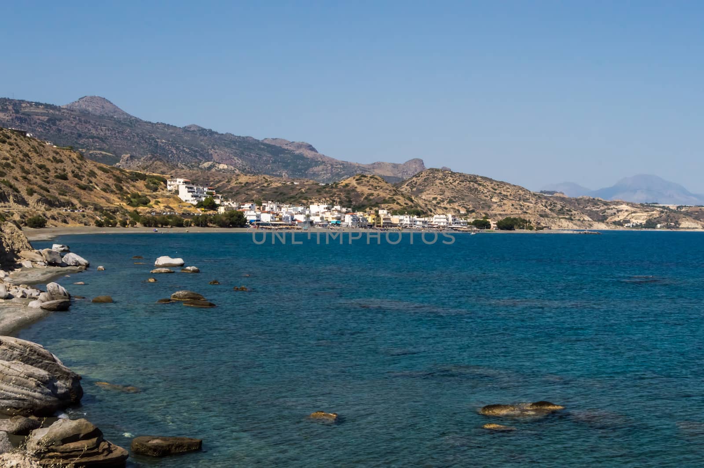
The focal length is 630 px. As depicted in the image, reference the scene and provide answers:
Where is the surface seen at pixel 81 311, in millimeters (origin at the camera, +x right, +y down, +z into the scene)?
(-20041, 5756, 46344)

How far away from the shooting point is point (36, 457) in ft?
56.9

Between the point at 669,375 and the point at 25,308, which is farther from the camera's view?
the point at 25,308

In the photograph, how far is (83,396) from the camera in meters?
25.9

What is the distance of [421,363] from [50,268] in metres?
54.0

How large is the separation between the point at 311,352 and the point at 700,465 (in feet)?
67.2

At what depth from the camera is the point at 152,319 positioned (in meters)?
44.7

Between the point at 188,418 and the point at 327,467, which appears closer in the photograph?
the point at 327,467

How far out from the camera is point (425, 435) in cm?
2292

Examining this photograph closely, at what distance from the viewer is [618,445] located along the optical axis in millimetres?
22156

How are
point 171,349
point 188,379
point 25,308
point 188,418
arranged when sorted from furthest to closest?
point 25,308
point 171,349
point 188,379
point 188,418

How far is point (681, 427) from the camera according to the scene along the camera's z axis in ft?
79.2

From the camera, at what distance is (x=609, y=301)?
199 ft

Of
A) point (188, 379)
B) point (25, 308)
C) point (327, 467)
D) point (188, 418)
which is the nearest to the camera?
point (327, 467)

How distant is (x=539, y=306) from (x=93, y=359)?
39153 mm

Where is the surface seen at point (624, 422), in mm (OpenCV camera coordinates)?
(10654, 7386, 24438)

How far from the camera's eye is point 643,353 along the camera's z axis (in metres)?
37.0

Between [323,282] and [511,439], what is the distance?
52.8 m

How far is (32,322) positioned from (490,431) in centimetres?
3116

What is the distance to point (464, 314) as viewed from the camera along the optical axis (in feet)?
168

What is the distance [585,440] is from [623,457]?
1.54 meters

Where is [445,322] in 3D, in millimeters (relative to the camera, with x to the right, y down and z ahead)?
(7000, 6638, 46812)
